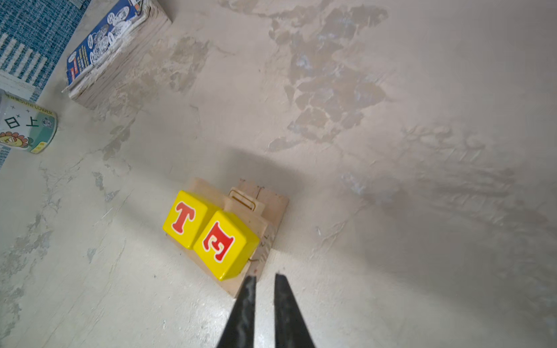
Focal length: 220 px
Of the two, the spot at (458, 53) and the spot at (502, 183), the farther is the spot at (458, 53).
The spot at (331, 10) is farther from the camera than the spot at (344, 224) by 5.3 cm.
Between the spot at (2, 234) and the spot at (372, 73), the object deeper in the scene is the spot at (2, 234).
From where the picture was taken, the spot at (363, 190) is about 19.2 cm away.
